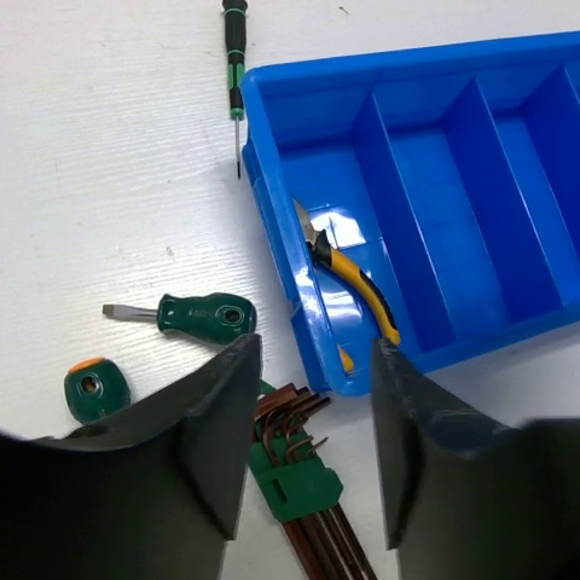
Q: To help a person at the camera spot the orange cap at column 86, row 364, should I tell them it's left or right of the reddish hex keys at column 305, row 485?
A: left
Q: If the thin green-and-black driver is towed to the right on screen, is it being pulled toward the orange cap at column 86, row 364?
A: no
